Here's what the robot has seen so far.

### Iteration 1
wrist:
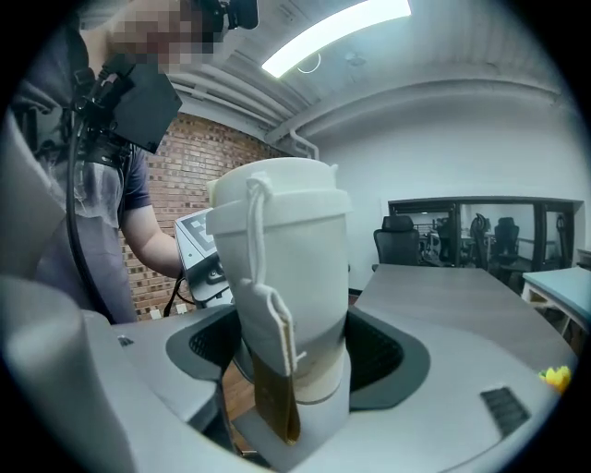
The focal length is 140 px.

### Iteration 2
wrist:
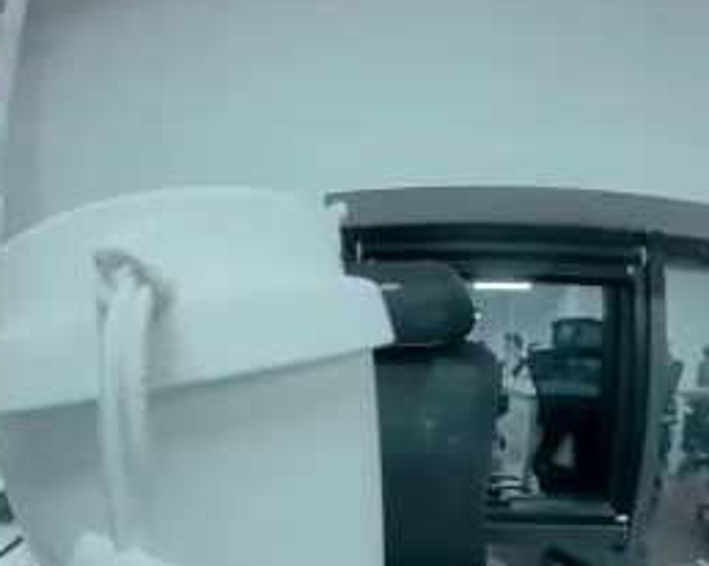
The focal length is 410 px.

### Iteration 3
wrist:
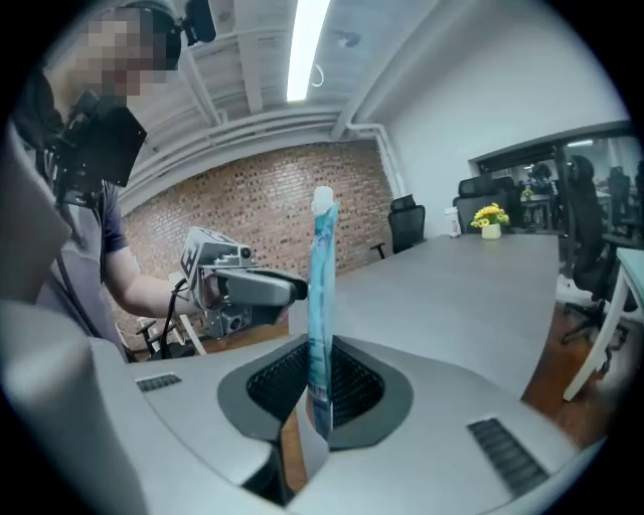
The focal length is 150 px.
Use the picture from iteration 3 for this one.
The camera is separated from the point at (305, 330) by 0.42 meters.
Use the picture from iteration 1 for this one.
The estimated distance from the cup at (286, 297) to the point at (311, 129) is 2.11 meters.
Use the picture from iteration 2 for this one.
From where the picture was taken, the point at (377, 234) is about 1.24 meters away.
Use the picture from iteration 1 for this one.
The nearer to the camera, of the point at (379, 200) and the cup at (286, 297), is the cup at (286, 297).
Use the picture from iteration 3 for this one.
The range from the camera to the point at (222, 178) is 1.72 meters.
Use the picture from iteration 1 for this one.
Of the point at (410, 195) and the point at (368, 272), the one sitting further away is the point at (368, 272).
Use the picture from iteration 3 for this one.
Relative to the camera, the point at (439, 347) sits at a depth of 0.22 meters.
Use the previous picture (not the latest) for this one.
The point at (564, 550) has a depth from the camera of 0.53 meters.
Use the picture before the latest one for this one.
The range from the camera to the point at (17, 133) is 1.20 meters.
